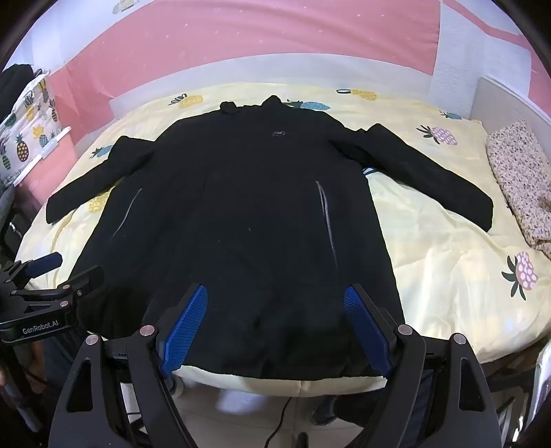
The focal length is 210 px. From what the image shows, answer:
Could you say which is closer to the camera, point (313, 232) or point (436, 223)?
point (313, 232)

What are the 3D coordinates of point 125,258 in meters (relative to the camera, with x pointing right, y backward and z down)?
(-0.219, -0.257, 0.038)

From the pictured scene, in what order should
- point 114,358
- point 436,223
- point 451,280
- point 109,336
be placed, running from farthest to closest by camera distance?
point 436,223
point 451,280
point 109,336
point 114,358

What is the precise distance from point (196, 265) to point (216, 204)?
0.346 feet

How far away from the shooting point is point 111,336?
178mm

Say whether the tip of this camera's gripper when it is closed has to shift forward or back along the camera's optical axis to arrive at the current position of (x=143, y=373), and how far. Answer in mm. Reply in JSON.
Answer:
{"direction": "back", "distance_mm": 82}

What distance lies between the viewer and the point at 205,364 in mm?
168

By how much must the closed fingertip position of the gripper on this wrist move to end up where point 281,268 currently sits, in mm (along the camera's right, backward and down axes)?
(8, -110, 5)

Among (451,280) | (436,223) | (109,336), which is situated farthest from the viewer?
(436,223)

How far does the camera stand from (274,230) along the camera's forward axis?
0.271 meters

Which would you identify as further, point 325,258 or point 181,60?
point 181,60

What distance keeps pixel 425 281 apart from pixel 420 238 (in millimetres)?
81

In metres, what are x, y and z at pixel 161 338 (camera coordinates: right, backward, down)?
(-0.043, -0.066, 0.041)

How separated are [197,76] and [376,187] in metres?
0.925

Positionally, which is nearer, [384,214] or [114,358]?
[114,358]

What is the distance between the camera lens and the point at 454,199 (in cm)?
31.8

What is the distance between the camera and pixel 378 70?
63.2cm

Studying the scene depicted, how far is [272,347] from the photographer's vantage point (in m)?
0.186

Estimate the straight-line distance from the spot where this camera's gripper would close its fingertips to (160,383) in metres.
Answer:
0.091

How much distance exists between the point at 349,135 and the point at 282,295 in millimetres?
358

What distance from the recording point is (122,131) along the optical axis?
681 millimetres

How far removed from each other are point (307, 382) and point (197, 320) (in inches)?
6.63

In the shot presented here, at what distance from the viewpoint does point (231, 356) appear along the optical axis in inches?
7.00

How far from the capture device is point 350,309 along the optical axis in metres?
0.103

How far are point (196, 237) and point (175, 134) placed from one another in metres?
0.392

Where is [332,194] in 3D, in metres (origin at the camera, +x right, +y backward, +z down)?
(0.089, -0.310, -0.057)

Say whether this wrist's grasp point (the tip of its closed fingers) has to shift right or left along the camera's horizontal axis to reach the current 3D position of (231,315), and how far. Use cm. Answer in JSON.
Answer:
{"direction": "left", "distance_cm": 4.4}
